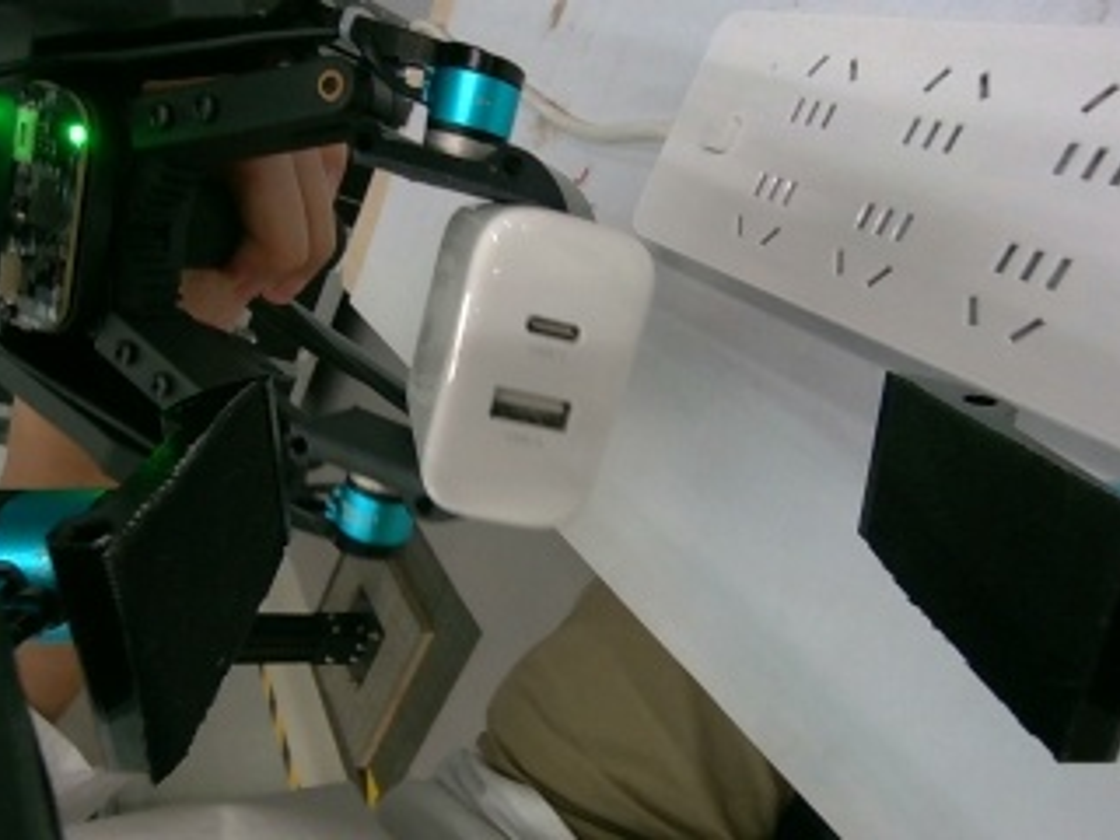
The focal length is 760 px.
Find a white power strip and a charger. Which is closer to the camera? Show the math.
White power strip: pixel (946, 159), depth ≈ 20.0 cm
Charger: pixel (530, 358), depth ≈ 11.0 cm
Depths: 11.0 < 20.0
Closer: charger
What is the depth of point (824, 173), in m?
0.230
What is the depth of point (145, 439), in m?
0.152
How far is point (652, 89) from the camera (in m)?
0.342
